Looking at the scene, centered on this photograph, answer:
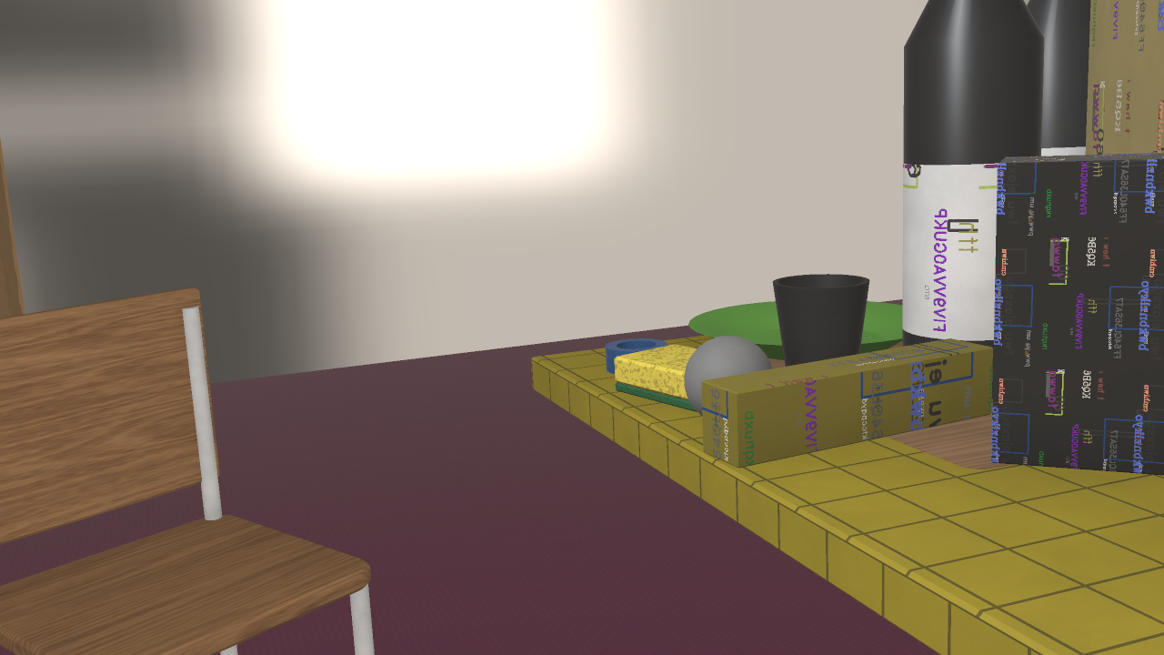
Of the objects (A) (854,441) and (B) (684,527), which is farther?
(B) (684,527)

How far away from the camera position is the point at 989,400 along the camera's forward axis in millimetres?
708

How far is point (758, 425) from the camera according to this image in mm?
630

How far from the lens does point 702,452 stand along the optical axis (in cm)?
66.2

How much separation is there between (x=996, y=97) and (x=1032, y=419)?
22.2cm

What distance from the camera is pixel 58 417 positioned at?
1.681 metres

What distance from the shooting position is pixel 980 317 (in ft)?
2.415

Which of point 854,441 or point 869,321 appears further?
point 869,321

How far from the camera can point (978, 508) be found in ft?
1.809

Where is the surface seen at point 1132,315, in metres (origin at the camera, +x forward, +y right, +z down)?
(0.575, 0.281, -0.006)

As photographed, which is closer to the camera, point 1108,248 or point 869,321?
point 1108,248

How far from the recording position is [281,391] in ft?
15.742

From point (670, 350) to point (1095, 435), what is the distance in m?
0.313

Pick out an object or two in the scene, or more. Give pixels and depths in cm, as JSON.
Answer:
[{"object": "cup", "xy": [820, 316], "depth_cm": 76.1}]

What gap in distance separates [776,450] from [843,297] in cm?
16.4

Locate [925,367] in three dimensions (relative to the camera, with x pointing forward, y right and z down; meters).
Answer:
(0.679, 0.207, 0.024)

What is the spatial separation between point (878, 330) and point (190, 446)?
1.282m

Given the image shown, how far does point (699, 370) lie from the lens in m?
0.696
